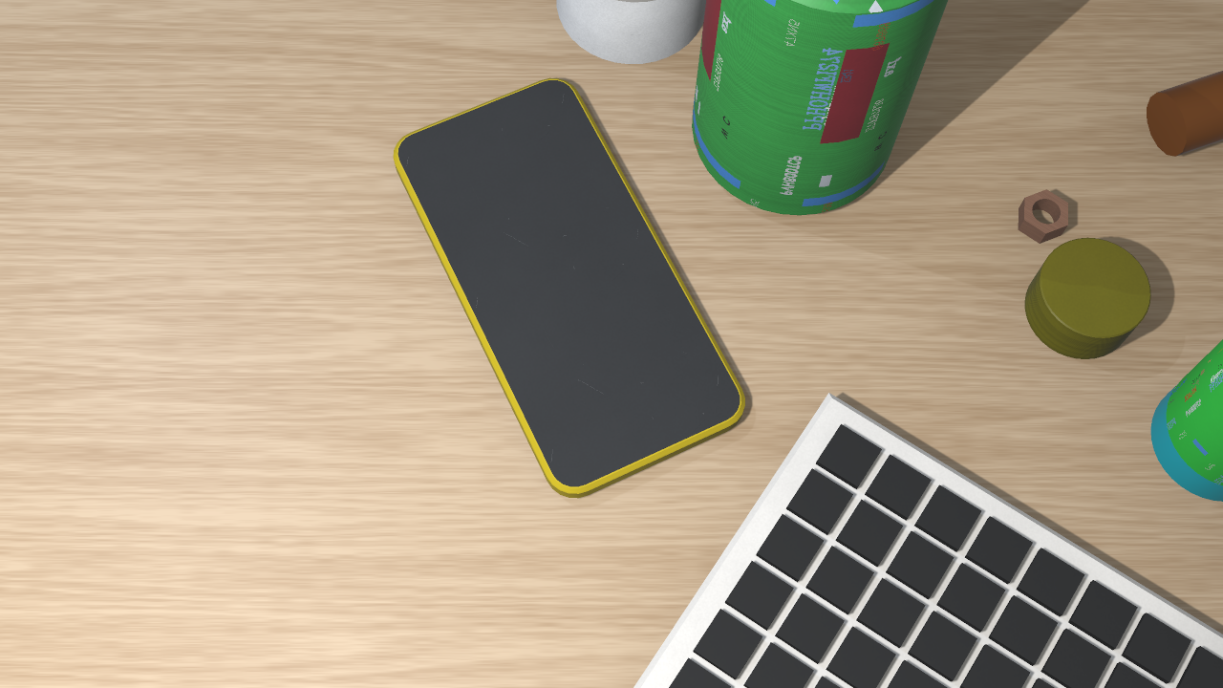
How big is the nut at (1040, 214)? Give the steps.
Real size ≈ 1.8 cm
Edges: (1021, 202), (1064, 230)
Apparent size = √((1064 − 1021)² + (230 − 202)²) = 51 px
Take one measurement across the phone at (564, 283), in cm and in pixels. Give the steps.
Real size ≈ 7.5 cm
Edges: (472, 328), (658, 238)
Apparent size = √((658 − 472)² + (328 − 238)²) = 207 px
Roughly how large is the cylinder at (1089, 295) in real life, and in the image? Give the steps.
Real size ≈ 4.3 cm
Edges: (1053, 350), (1122, 247)
Apparent size = √((1122 − 1053)² + (350 − 247)²) = 124 px
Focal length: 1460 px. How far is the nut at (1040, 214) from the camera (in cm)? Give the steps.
Distance = focal length × real size / apparent size = 1460 × 1.8 / 51 = 51.5 cm
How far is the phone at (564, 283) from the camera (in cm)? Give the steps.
Distance = focal length × real size / apparent size = 1460 × 7.5 / 207 = 52.9 cm
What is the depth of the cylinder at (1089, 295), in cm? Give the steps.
Distance = focal length × real size / apparent size = 1460 × 4.3 / 124 = 50.6 cm
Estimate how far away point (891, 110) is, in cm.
48.6
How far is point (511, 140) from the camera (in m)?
0.544
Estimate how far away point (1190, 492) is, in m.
0.503
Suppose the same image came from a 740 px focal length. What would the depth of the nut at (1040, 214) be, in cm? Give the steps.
Distance = focal length × real size / apparent size = 740 × 1.8 / 51 = 26.1 cm
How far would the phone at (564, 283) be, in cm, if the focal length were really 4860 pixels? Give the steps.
Distance = focal length × real size / apparent size = 4860 × 7.5 / 207 = 176.1 cm
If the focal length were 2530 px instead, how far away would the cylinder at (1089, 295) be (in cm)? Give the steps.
Distance = focal length × real size / apparent size = 2530 × 4.3 / 124 = 87.7 cm
